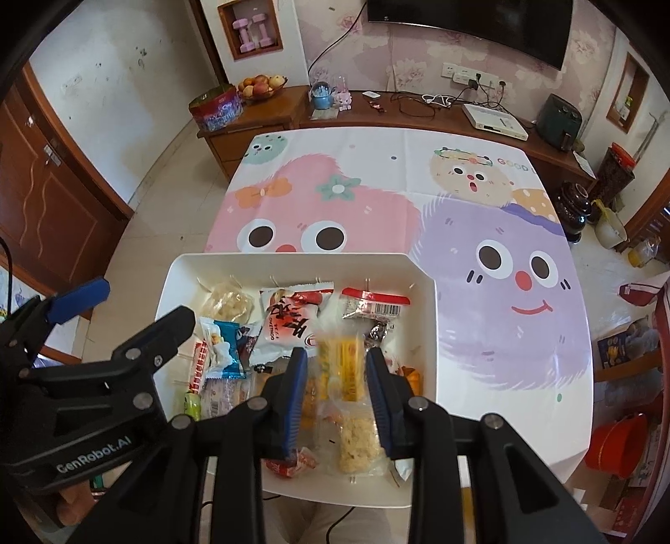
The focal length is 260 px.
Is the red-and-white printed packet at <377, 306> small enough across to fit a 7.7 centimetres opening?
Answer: yes
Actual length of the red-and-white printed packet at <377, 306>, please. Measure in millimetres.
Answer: 73 millimetres
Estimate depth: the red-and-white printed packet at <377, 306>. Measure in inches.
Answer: 12.1 inches
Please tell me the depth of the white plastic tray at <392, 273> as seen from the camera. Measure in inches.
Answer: 10.7 inches
